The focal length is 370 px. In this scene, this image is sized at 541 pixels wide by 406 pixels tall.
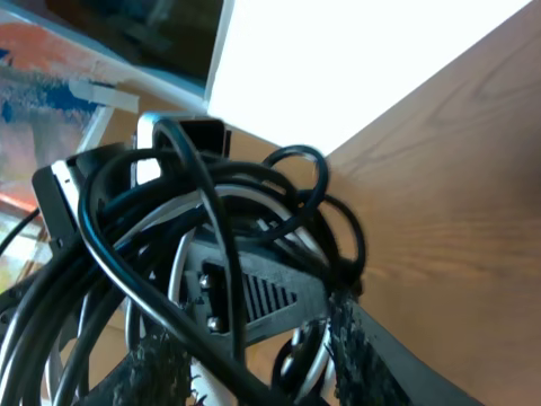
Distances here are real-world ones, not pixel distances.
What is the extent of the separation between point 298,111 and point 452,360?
2.098 feet

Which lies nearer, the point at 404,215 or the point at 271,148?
the point at 404,215

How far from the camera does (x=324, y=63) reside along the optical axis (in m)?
0.693

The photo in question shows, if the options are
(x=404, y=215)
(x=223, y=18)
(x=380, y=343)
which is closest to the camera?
(x=380, y=343)

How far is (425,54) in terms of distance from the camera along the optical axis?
59.7 centimetres

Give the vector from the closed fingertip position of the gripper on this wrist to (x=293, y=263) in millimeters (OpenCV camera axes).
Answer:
(16, -9, 59)

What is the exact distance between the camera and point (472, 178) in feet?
1.427

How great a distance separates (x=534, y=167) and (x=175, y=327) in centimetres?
39.2

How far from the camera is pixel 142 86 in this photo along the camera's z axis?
0.982 m

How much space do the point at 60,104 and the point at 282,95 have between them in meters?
0.577

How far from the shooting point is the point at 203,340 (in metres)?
0.086

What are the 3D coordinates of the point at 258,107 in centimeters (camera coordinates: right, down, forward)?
(-3.1, -23.8, 91.4)

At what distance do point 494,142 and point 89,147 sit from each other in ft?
2.868

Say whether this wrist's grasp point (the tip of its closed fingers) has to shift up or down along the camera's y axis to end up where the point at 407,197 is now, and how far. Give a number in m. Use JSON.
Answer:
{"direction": "up", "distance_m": 0.042}

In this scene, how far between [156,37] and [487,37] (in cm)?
82.8

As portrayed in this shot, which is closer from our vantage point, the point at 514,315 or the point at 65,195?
the point at 65,195

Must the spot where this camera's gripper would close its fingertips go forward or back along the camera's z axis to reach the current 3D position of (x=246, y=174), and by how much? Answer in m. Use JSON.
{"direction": "forward", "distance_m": 0.039}

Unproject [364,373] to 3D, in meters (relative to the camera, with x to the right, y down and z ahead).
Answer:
(0.017, 0.032, 0.069)

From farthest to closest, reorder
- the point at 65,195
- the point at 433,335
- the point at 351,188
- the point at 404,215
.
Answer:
the point at 351,188
the point at 404,215
the point at 433,335
the point at 65,195

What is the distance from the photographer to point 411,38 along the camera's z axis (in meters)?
0.579

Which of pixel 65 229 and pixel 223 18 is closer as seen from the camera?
pixel 65 229

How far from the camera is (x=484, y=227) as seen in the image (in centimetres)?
39.0

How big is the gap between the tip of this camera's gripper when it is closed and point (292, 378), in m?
0.072

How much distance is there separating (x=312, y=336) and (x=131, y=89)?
97.9cm

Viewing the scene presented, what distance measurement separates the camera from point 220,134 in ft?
0.655

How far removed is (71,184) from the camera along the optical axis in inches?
9.05

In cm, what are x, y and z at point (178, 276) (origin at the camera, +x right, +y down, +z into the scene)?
(-4.4, 3.5, 17.1)
